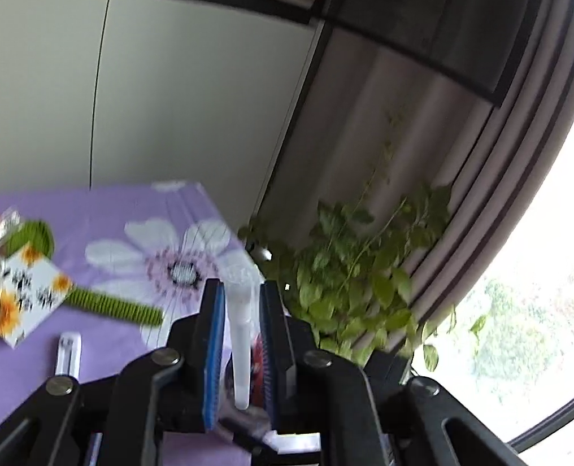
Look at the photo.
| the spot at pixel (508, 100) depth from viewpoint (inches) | 22.2 |
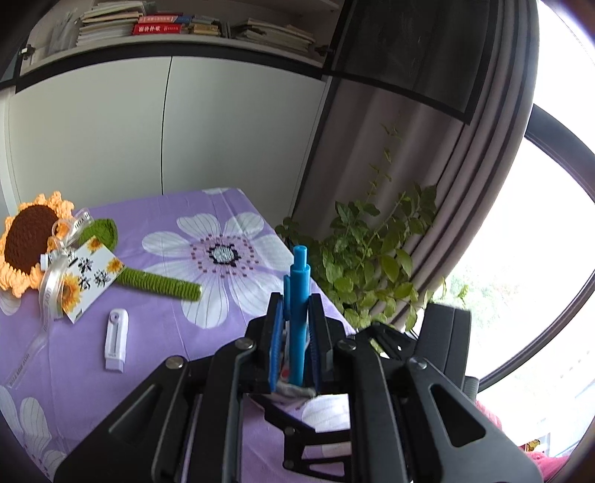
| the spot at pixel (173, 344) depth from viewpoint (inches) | 8.3 |
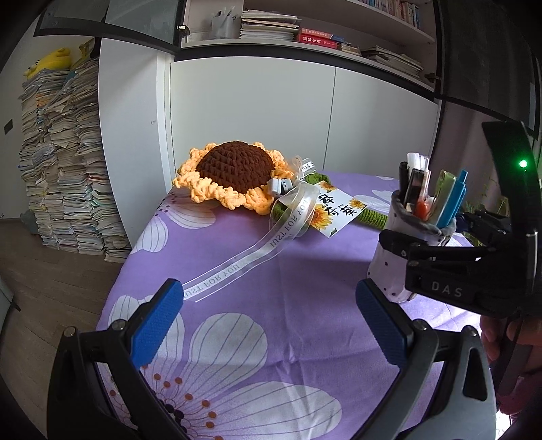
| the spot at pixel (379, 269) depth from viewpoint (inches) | 7.4 |
